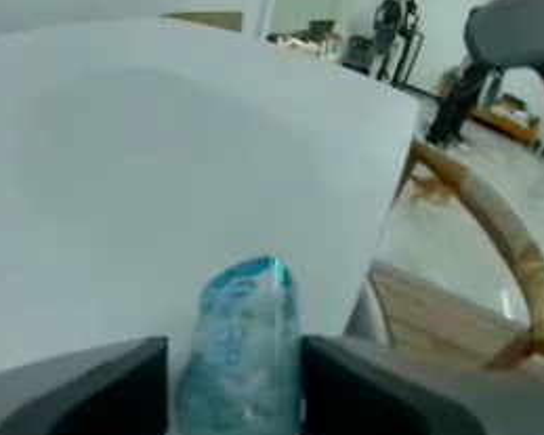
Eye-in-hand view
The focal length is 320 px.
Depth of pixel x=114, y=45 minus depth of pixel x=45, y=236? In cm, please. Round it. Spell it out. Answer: twenty-five centimetres
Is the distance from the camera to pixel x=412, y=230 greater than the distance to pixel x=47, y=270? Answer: yes
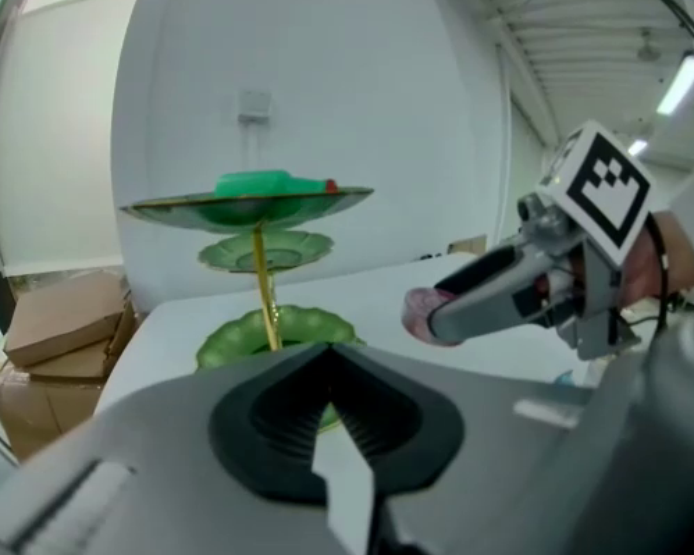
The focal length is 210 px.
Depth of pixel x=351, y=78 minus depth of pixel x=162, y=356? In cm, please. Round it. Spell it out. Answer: twenty-three centimetres
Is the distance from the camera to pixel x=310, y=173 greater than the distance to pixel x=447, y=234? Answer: no
